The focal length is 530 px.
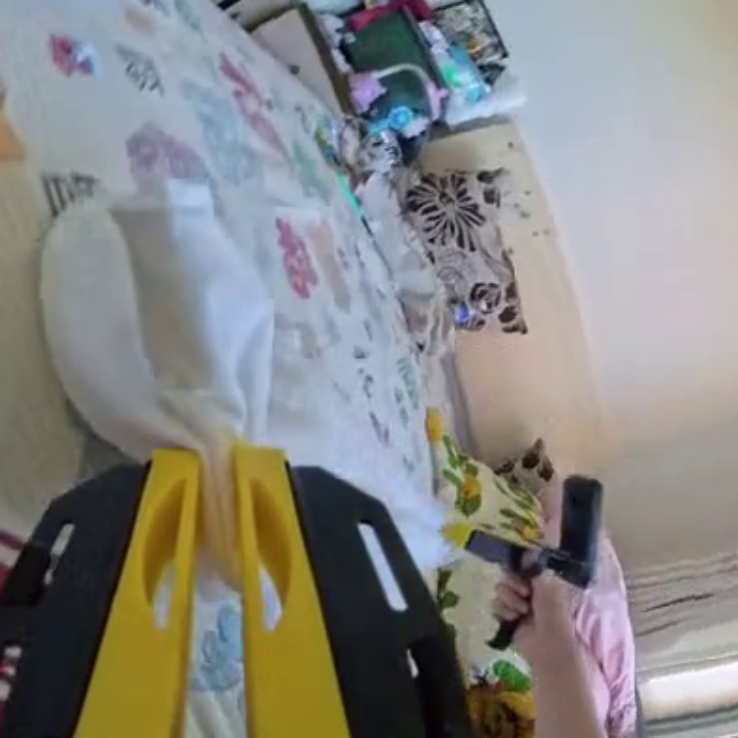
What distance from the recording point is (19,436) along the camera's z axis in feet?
0.805

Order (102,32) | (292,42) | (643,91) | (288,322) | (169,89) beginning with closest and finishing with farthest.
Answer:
1. (102,32)
2. (169,89)
3. (288,322)
4. (292,42)
5. (643,91)

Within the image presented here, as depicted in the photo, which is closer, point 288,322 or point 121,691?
point 121,691

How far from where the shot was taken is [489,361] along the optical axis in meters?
2.323

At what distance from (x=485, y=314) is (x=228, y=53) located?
1453mm

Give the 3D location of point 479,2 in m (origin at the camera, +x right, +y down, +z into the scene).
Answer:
(0.626, -1.733, 2.230)

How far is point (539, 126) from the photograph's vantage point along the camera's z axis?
2261mm

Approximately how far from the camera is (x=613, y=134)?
2201 mm

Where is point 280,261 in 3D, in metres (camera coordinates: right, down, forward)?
(-0.120, -0.152, 0.732)

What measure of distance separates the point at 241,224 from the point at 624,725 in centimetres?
161.6

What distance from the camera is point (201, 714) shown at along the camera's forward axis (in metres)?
0.309

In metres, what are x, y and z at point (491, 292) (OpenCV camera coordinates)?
(0.477, -0.297, 2.049)

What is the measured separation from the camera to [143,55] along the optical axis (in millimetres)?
514

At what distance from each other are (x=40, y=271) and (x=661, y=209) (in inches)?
99.46

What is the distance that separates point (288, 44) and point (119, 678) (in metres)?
2.207

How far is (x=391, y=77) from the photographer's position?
194.8cm

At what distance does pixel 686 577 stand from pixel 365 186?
1.912 m

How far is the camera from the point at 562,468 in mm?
2321

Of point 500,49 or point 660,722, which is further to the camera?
point 500,49

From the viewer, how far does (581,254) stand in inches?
89.50

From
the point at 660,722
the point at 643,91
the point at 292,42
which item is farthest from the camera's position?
the point at 643,91

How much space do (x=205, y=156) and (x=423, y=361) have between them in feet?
4.117

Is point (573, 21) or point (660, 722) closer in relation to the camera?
point (660, 722)
